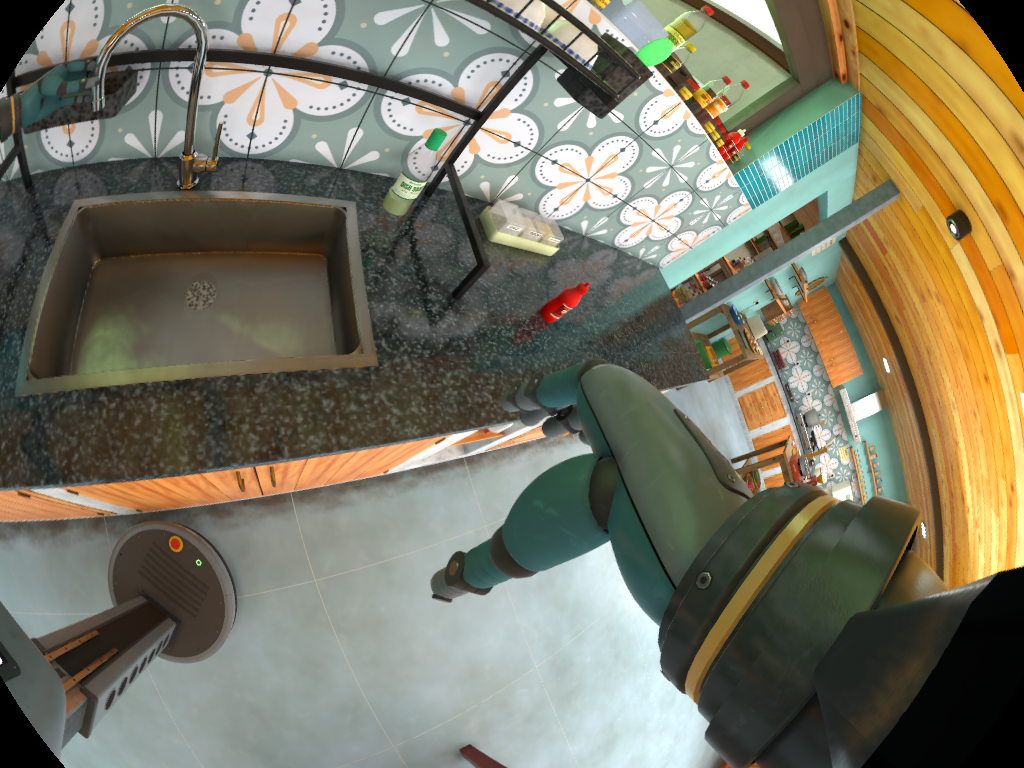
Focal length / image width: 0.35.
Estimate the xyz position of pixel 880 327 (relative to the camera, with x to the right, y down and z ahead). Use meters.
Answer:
(3.884, -0.596, 2.255)

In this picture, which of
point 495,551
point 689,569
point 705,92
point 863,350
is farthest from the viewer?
point 863,350

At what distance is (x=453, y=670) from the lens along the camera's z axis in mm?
1147

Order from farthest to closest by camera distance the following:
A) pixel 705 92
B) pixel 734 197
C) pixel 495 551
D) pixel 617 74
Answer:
1. pixel 734 197
2. pixel 705 92
3. pixel 617 74
4. pixel 495 551

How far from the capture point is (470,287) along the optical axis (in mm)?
753

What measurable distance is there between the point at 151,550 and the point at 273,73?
1248 millimetres

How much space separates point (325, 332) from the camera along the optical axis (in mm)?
730

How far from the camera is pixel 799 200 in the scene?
4.611 ft

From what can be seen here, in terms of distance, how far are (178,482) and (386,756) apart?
1340 millimetres

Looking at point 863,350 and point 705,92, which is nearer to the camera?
point 705,92

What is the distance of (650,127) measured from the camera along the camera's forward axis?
84.8 centimetres

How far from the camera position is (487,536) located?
153.3 centimetres

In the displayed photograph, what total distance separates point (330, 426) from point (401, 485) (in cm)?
96.4

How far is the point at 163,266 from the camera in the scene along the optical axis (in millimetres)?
499

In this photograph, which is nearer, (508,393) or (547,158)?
(508,393)

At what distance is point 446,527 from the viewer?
143.3cm

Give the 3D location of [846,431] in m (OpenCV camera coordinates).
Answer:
(5.176, 0.735, 3.727)

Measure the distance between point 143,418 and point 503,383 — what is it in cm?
69.4

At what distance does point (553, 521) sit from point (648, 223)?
162.2cm

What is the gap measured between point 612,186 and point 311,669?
2.072 metres

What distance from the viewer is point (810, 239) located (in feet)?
4.032

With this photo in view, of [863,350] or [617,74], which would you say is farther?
[863,350]

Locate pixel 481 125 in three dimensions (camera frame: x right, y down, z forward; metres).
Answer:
(-0.072, -0.613, 0.686)
